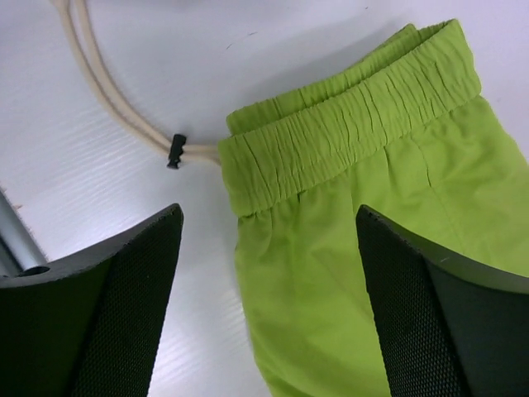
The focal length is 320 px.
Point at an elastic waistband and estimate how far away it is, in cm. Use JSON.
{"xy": [294, 140], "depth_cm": 22.3}
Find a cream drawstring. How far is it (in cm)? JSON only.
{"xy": [97, 78], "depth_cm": 23.3}
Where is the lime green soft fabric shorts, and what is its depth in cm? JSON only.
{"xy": [397, 136], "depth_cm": 24.3}
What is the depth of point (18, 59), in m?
0.223
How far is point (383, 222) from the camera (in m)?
0.118
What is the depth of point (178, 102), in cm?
24.2
